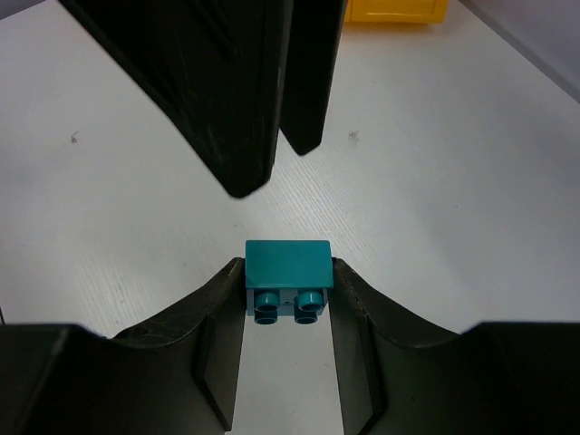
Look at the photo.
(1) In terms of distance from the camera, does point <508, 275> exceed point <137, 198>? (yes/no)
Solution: No
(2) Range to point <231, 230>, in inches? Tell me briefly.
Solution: About 16 inches.
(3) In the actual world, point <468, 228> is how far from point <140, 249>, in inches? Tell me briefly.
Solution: Around 14 inches, point to point.
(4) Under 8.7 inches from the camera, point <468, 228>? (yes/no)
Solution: No
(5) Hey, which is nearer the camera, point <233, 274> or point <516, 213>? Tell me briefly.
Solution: Point <233, 274> is the nearer one.
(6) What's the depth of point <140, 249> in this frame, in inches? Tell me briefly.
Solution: It's about 16 inches away.
